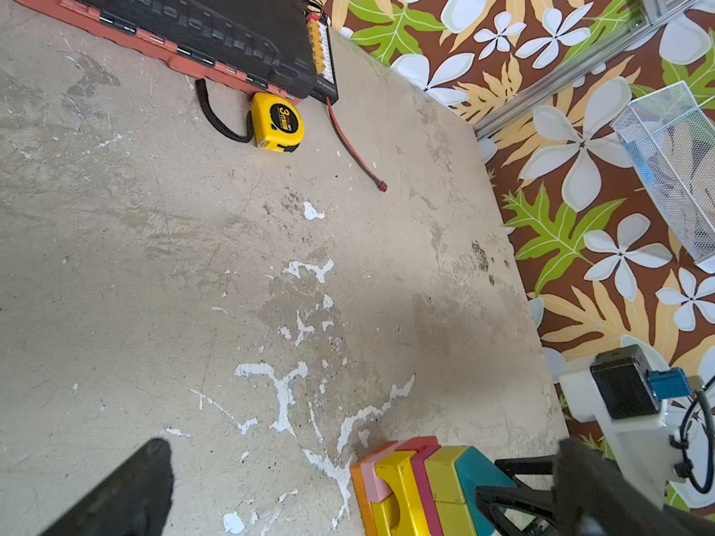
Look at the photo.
Lateral offset, tool tip to the tower @ x=416, y=491? (in centimetres) -> 4.6 cm to the right
If I'm looking through this camera, how far away is the tower @ x=416, y=491? (in centimetres) -> 31.9 cm
In the camera on the hand, the tower @ x=416, y=491 is how much up or down from the gripper center line? (in centimetres) -> 22.6 cm down
